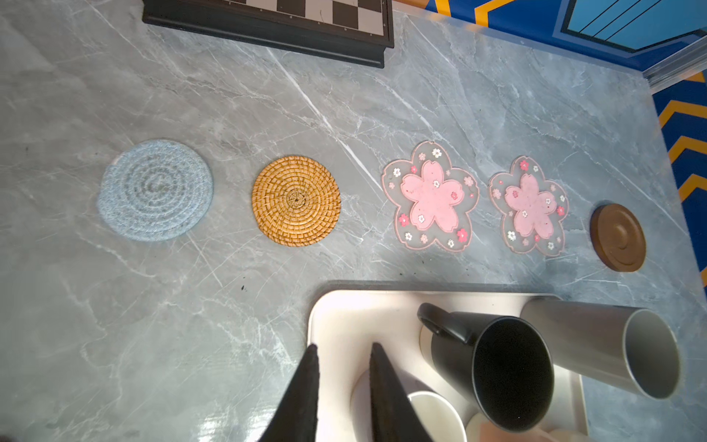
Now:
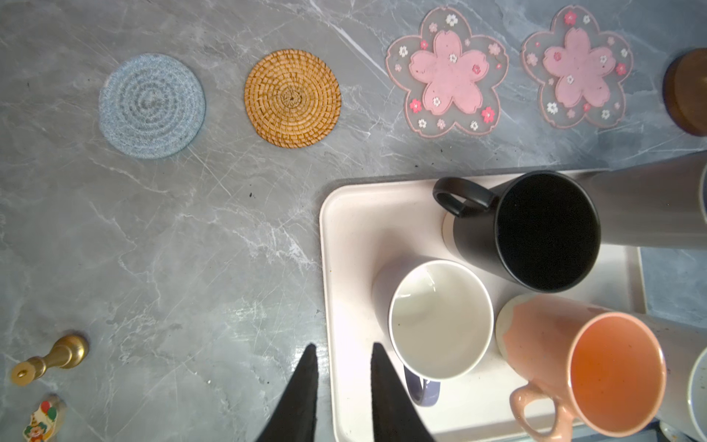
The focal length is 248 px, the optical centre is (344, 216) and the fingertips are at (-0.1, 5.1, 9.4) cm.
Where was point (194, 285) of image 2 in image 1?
[163, 384]
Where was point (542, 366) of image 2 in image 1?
out of view
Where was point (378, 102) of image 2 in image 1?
[372, 213]
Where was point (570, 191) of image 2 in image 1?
[532, 338]
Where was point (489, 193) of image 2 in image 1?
[466, 327]
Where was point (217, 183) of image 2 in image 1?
[210, 272]
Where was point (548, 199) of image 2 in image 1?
[515, 343]
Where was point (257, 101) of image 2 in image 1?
[264, 199]
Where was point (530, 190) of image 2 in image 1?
[501, 334]
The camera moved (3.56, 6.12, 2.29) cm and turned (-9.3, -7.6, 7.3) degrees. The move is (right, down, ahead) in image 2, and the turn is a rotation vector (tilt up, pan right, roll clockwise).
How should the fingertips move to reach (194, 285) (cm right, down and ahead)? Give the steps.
Match in image 1: (163, 384)
Lens distortion: small, but non-square pixels can throw off triangulation
Estimated depth ≈ 26.3 cm
Right of the camera ≈ -15.9 cm
Down from the camera ≈ 6.8 cm
From the fingertips = (right, down, depth) - fingertips = (-15.9, 6.8, 26.3) - (-0.1, 5.1, 9.4) = (-15.8, 1.7, 16.9) cm
Is that point where the fingertips would close? no
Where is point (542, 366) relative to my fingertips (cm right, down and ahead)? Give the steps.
Match in image 1: out of view, so can't triangulate
Estimated depth ≈ 21.6 cm
Right of the camera ≈ 17.3 cm
Down from the camera ≈ 12.2 cm
From the fingertips = (right, down, depth) - fingertips = (17.3, 12.2, 21.6) - (-0.1, 5.1, 9.4) = (17.4, 7.1, 12.2) cm
Is that point where the fingertips would close? no
